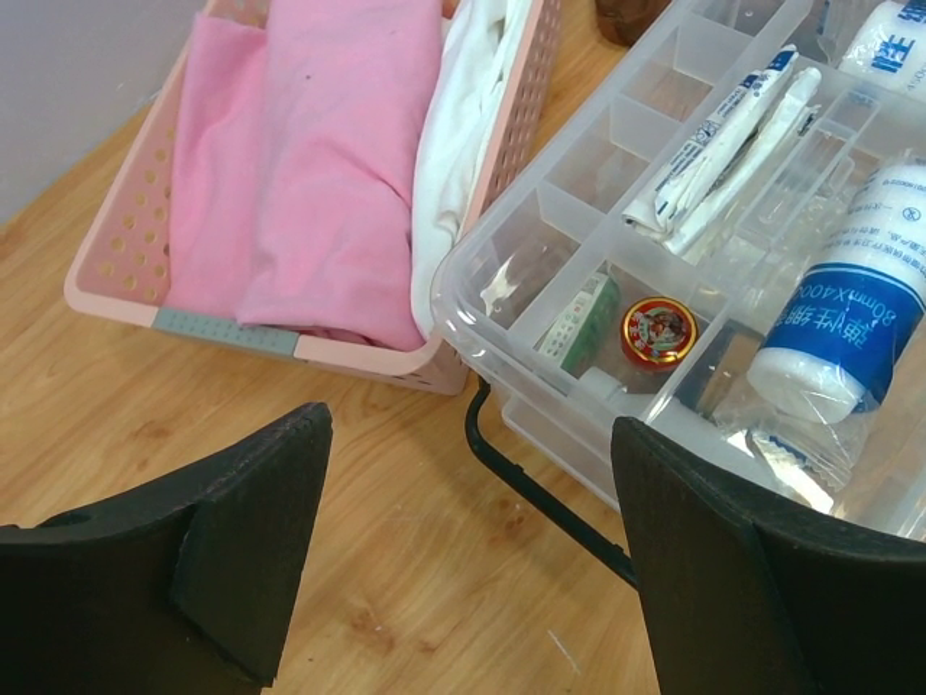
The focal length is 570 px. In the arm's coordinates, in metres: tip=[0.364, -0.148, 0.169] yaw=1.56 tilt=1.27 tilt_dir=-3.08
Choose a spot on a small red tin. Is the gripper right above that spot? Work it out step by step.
Small red tin: at (657, 326)
Going straight down, the gripper lands at: (538, 501)
Error right in the image ≈ 0.055 m
Error up in the image ≈ 0.043 m
Image right, in the arm's axes = (cos(yaw), sin(yaw)) = (cos(1.56), sin(1.56)) = (0.011, 1.000)
Image up, in the arm's axes = (-sin(yaw), cos(yaw)) = (-1.000, 0.011)
Move = error right * image right + error up * image up = 0.055 * (0.011, 1.000) + 0.043 * (-1.000, 0.011) = (-0.042, 0.055) m
New position = tip + move = (0.364, -0.148) + (-0.042, 0.055) = (0.322, -0.093) m
Distance to move = sqrt((-0.042)^2 + 0.055^2) = 0.069 m
Lined up (within 0.02 m)? 0.069 >= 0.02, so no
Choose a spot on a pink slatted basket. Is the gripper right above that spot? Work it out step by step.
Pink slatted basket: at (117, 281)
Going straight down, the gripper lands at: (538, 501)
Error right in the image ≈ -0.223 m
Error up in the image ≈ 0.111 m
Image right, in the arm's axes = (cos(yaw), sin(yaw)) = (cos(1.56), sin(1.56)) = (0.011, 1.000)
Image up, in the arm's axes = (-sin(yaw), cos(yaw)) = (-1.000, 0.011)
Move = error right * image right + error up * image up = -0.223 * (0.011, 1.000) + 0.111 * (-1.000, 0.011) = (-0.113, -0.222) m
New position = tip + move = (0.364, -0.148) + (-0.113, -0.222) = (0.251, -0.370) m
Distance to move = sqrt((-0.113)^2 + (-0.222)^2) = 0.249 m
Lined up (within 0.02 m)? 0.249 >= 0.02, so no
